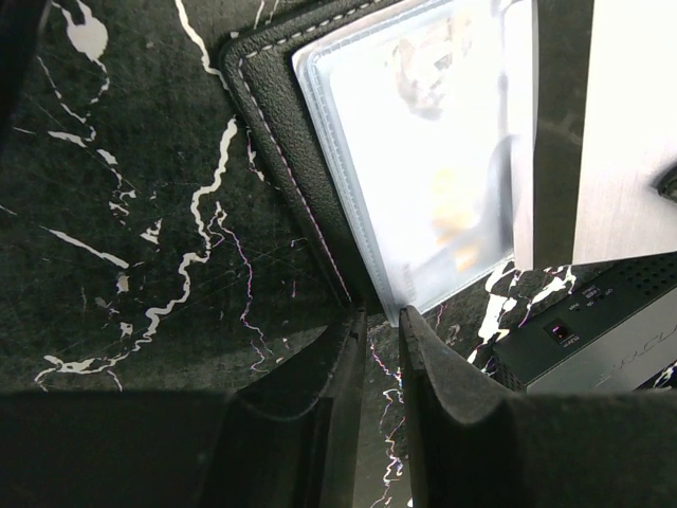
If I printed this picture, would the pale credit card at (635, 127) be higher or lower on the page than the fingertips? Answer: higher
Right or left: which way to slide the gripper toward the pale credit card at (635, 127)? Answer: right
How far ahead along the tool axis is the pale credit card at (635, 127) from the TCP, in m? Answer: 0.020m
